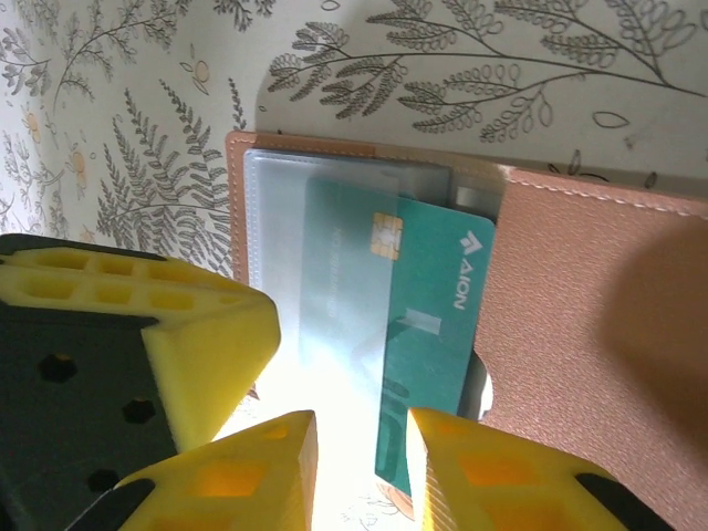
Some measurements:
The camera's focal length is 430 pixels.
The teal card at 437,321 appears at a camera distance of 4.2 inches.
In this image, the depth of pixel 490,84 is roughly 3.9 inches.
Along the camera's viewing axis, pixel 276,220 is 5.2 inches out.
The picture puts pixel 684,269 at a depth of 2.9 inches.
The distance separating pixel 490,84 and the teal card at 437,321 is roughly 2.2 inches.
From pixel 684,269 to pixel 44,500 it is 5.0 inches.
